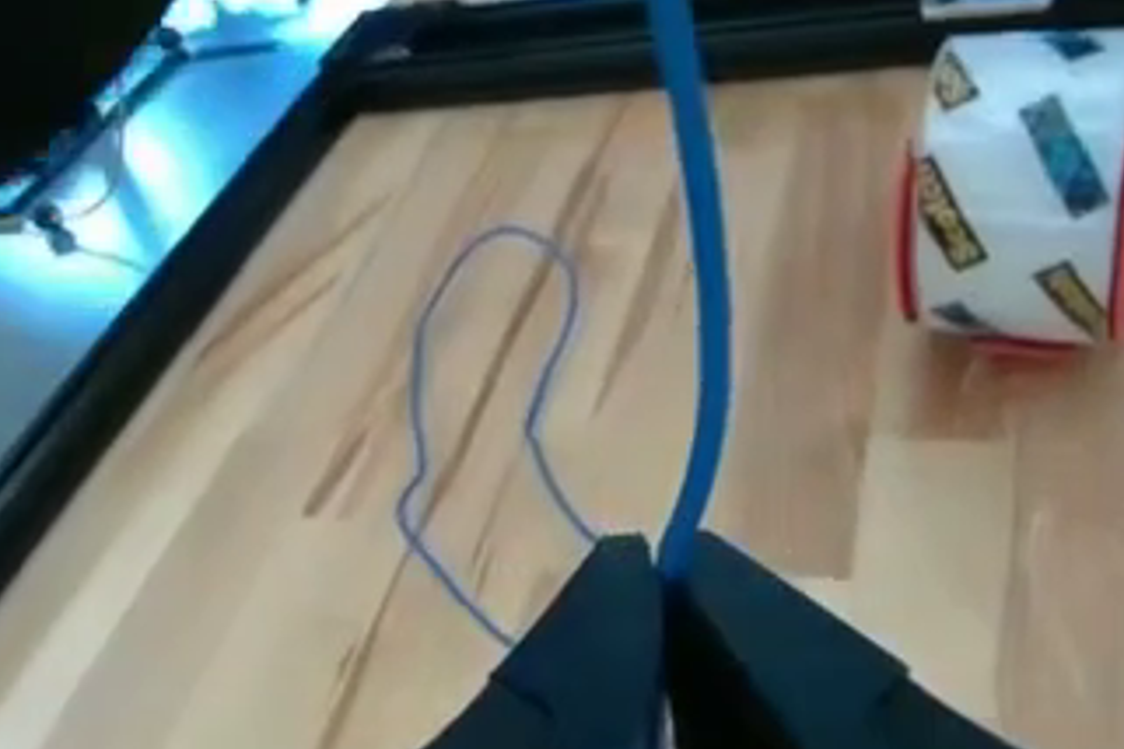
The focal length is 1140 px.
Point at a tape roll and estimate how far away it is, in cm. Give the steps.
Pixel: (1034, 162)
Endpoints: (1012, 343), (1047, 34)
Span in pixels = sqrt((1047 - 1012)^2 + (343 - 34)^2) = 311 px
Actual span ≈ 8.0 cm
Distance = focal length * actual span / span in pixels = 1140 * 8.0 / 311 = 29.3 cm
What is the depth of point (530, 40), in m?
0.57
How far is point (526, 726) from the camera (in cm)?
6.8
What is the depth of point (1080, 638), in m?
0.27
